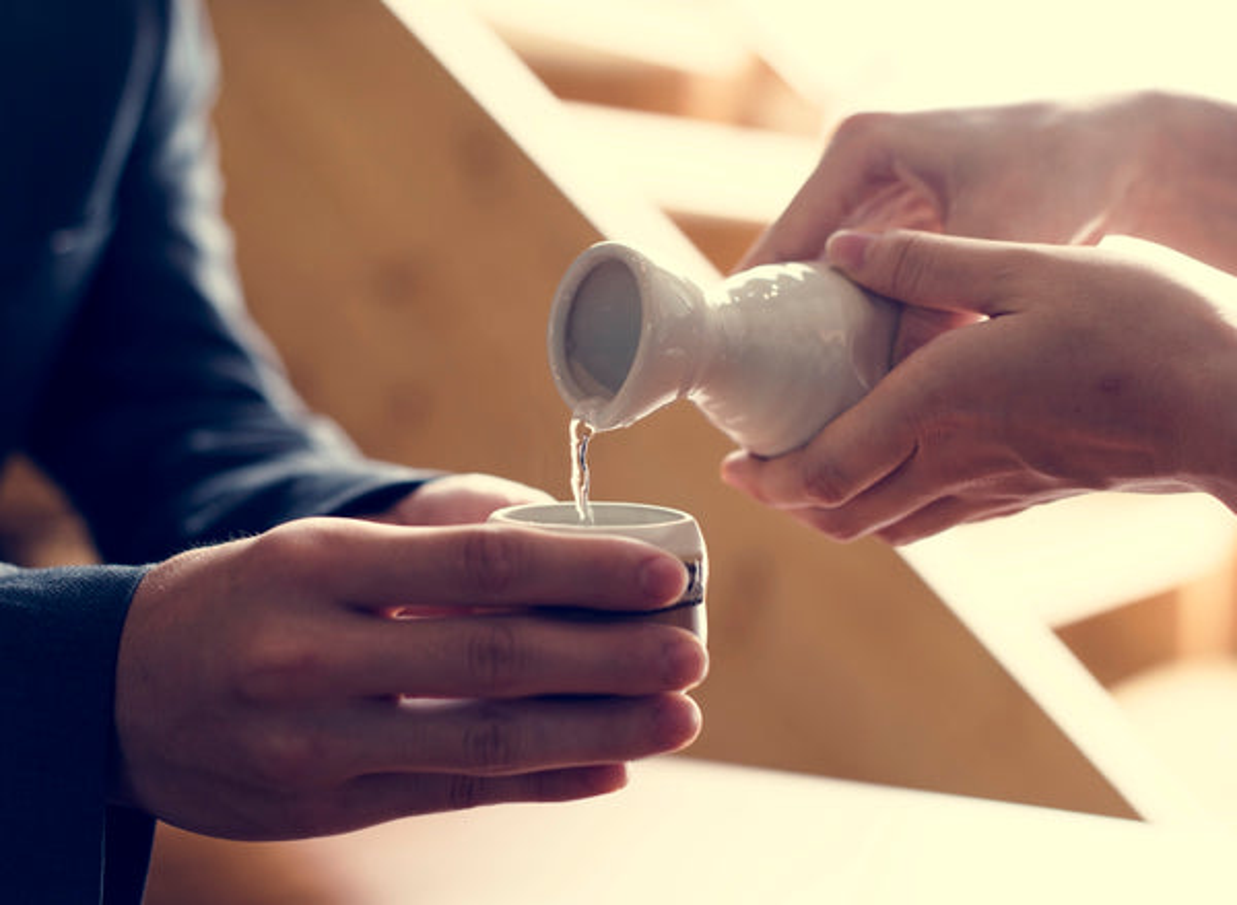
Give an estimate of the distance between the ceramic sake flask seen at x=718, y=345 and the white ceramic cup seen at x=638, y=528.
75 mm
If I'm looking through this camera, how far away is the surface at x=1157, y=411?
547 mm
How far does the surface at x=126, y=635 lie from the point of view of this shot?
476 mm
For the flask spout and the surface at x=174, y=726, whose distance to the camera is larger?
the flask spout
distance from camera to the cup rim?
524 mm
